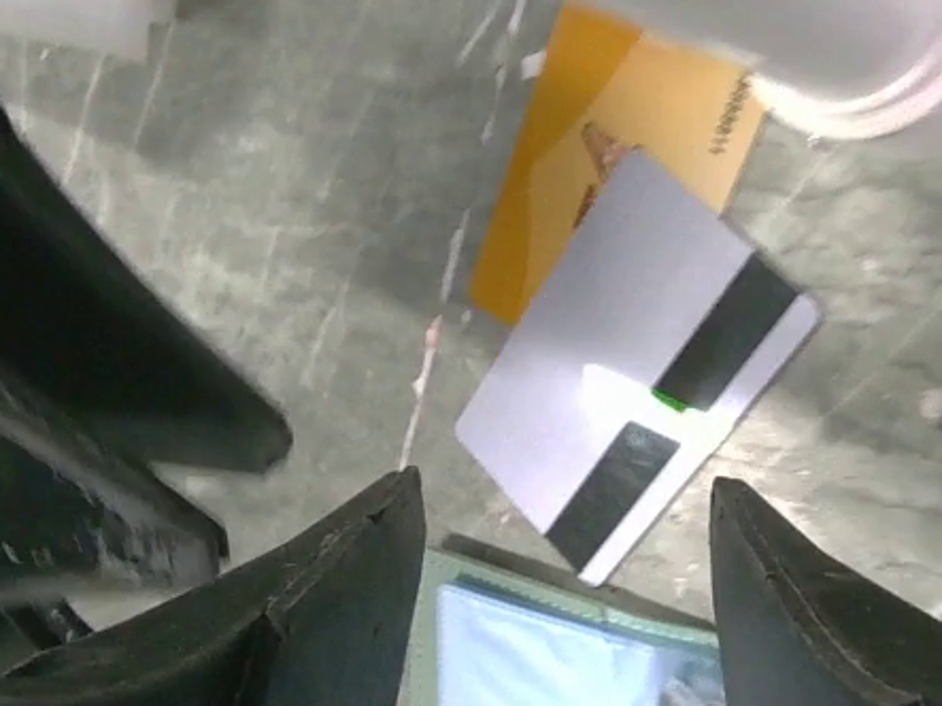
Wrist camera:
Q: Would the right arm have the shorter reach to the orange credit card at [634, 94], if arms stood at the photo's left and right edges?
A: Yes
Q: Which side edge of the image, right or left, would the white credit card at [664, 324] reach if pushed sideways along the longest route out?
A: Left
Q: Which is nearer to bumping into the top border of the picture: the orange credit card at [634, 94] or the white credit card at [664, 324]?
A: The orange credit card
